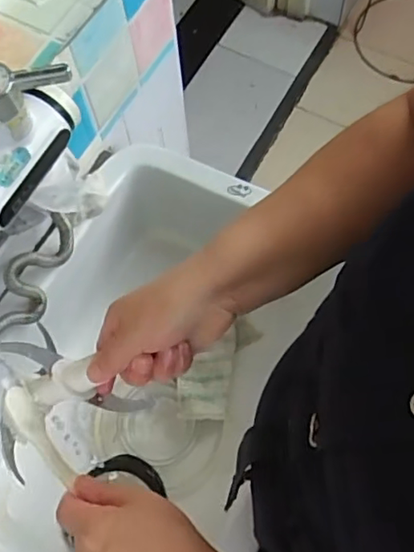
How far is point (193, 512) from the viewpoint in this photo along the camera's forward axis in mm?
794

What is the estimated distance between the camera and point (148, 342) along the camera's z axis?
40.8 cm

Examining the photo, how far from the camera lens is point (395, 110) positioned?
402mm

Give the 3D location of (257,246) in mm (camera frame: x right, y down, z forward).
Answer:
(35, -20, 398)

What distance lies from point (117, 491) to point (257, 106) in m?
1.421

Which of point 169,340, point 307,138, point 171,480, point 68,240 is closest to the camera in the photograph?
point 169,340

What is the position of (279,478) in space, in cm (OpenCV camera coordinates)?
(5.0, 13.9, 40.5)

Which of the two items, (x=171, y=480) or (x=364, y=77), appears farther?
(x=364, y=77)

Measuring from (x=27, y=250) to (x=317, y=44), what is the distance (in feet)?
4.333

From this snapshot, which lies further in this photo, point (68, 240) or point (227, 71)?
point (227, 71)

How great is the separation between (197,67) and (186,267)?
144.1 centimetres

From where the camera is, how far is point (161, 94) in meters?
0.915

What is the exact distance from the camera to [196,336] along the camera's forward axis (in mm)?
422

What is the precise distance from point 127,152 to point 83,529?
1.705ft

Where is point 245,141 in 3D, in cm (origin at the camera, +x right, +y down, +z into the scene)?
(10.7, -37.8, 161.6)

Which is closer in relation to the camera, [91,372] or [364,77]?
[91,372]

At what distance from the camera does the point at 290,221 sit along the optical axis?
0.398 m

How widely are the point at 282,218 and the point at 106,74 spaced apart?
0.425 metres

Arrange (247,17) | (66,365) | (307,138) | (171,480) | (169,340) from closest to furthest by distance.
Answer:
(169,340), (66,365), (171,480), (307,138), (247,17)

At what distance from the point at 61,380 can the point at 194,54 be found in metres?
1.474

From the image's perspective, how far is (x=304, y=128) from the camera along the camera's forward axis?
163.0 cm

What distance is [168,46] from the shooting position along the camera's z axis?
0.832 m

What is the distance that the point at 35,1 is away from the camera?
634mm
